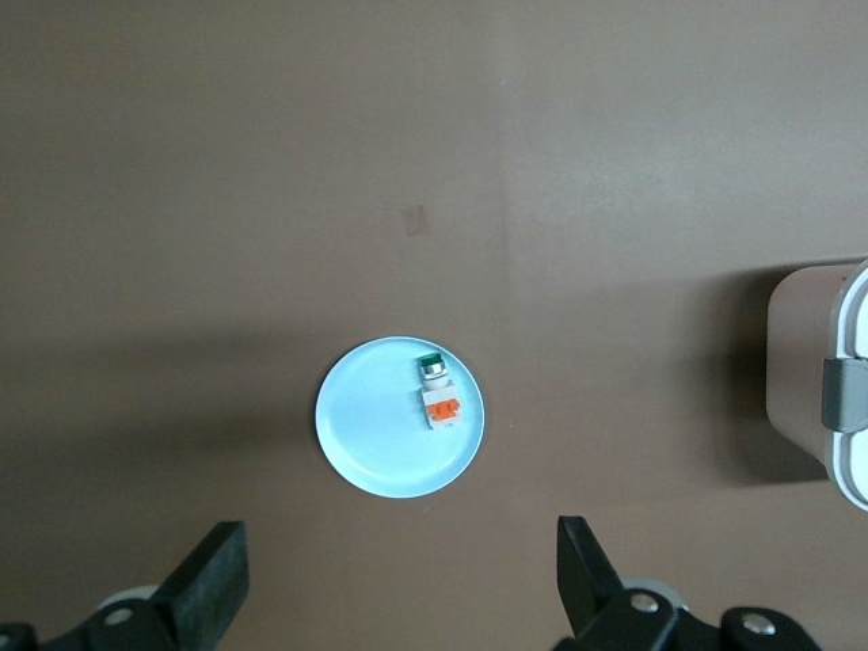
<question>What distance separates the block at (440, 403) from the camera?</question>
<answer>Approximately 55.8 cm.</answer>
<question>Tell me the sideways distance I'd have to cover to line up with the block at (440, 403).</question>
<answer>Right by 1.1 cm.</answer>
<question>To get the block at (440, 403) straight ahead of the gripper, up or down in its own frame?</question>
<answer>Down.</answer>
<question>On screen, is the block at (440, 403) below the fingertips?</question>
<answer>No.</answer>
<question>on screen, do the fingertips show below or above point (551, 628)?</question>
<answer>Above.</answer>
